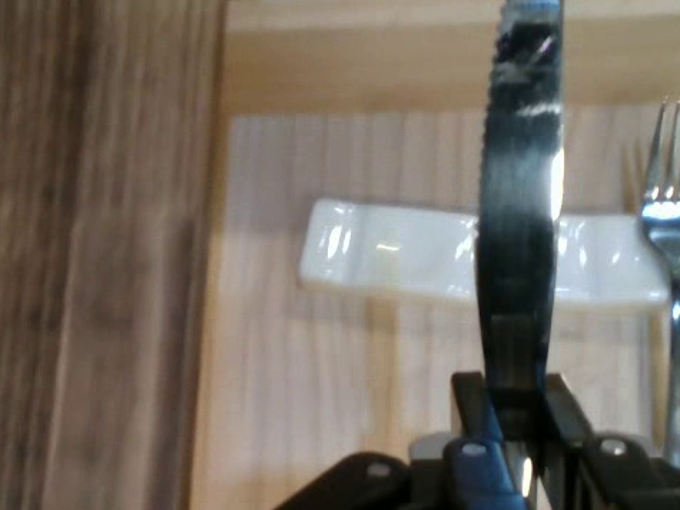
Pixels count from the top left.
Query: How far does the fork seen at (672, 215) lie from the point of view of this shot in inches? Format: JSON
Result: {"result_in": 15.1}
Query: How far is it from the rests seen at (397, 252) over to the knife seen at (523, 188) in inches? Format: JSON
Result: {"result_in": 9.8}
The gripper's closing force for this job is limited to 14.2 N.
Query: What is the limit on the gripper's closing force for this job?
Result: The closing force is limited to 14.2 N.
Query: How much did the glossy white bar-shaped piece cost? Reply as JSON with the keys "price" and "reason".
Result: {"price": null, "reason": "The photo does not show what it cost, so I can't tell."}
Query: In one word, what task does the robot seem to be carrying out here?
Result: Table-setting
Query: What depth does the camera see the knife seen at (523, 188) at in inches? Format: JSON
Result: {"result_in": 6.3}
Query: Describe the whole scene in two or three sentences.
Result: A black gripper holds a shiny metal knife with a serrated edge above a light wooden tray. A glossy white, bar-shaped rest lies across the tray, with a metal fork at the right edge of the view. The tray sits on a darker brown wood-grain surface.
